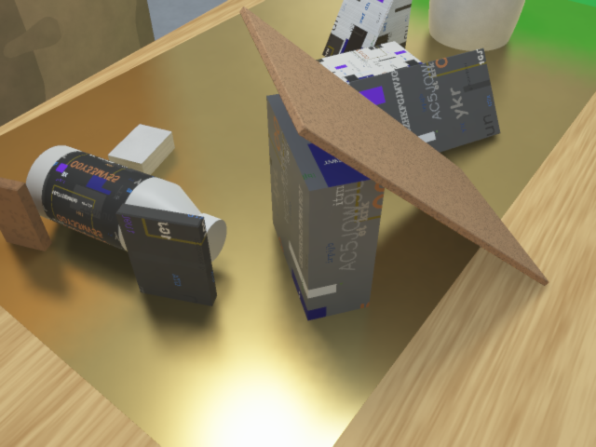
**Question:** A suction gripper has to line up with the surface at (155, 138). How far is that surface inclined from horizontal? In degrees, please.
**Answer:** 0 deg

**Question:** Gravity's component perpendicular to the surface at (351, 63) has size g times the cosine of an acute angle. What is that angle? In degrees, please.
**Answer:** 0 deg

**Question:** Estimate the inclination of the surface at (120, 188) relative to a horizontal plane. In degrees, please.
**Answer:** 14 deg

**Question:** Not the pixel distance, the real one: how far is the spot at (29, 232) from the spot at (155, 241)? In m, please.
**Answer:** 0.115 meters

